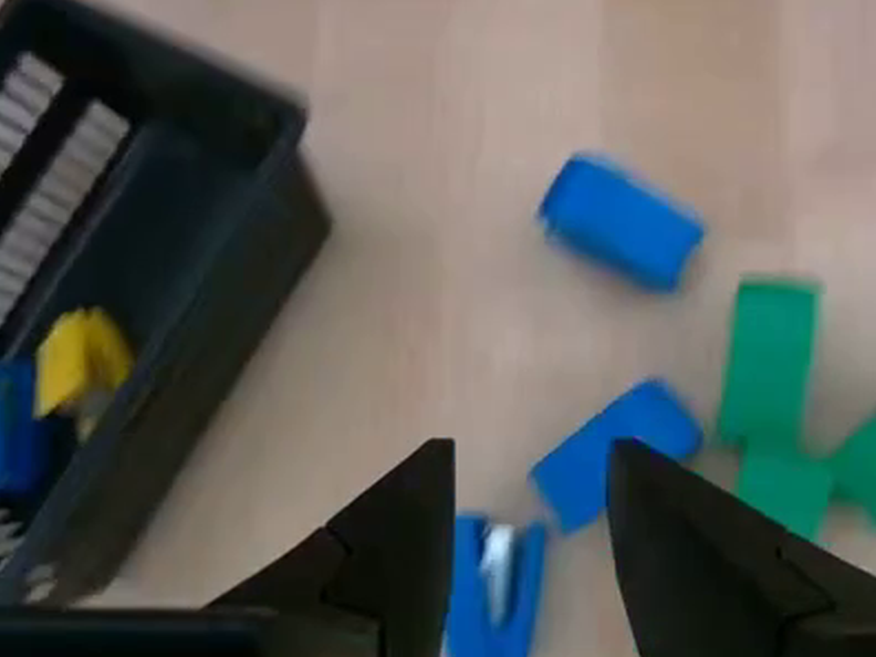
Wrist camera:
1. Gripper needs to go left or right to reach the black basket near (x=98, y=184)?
left
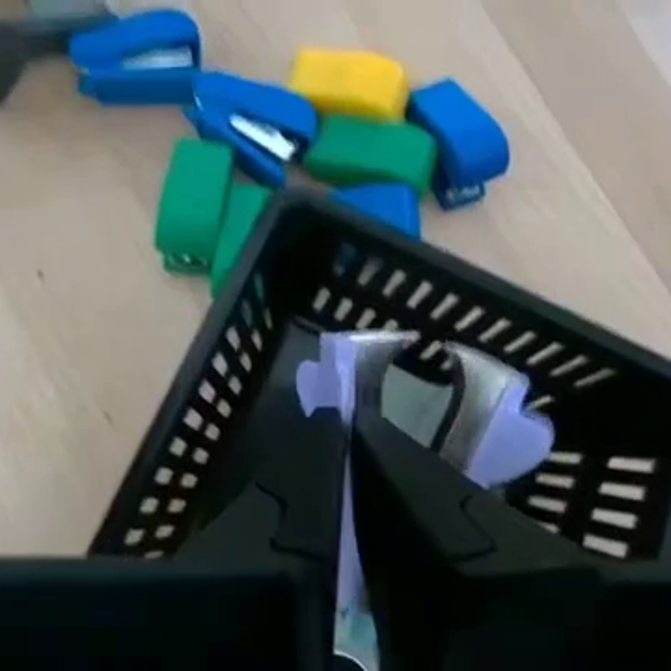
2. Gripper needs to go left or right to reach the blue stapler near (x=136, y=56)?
left
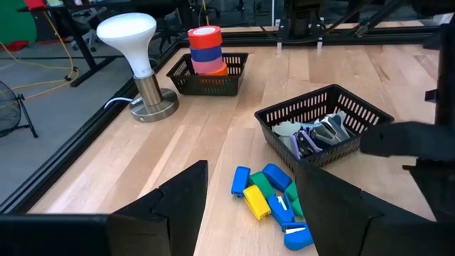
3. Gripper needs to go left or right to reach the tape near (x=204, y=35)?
left
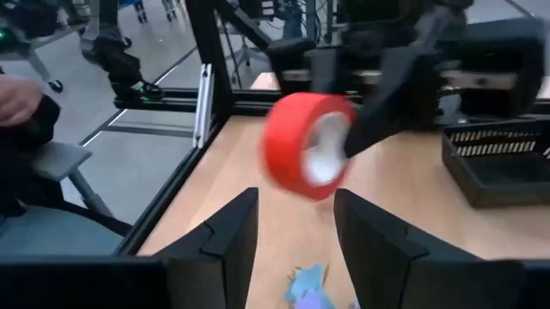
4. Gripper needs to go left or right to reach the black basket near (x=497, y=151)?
right
